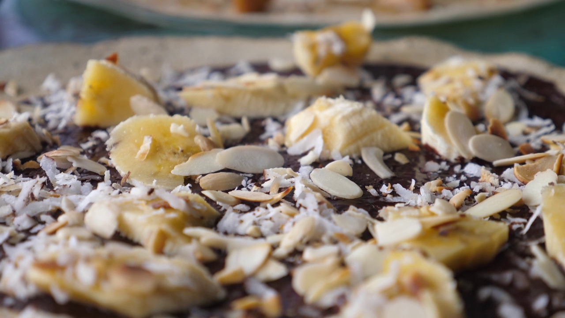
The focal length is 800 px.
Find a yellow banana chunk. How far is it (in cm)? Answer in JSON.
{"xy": [254, 94], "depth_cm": 23.6}
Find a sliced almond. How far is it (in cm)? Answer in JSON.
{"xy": [250, 159], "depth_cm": 20.5}
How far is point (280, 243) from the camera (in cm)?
17.6
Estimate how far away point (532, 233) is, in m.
0.180
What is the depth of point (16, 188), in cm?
19.1
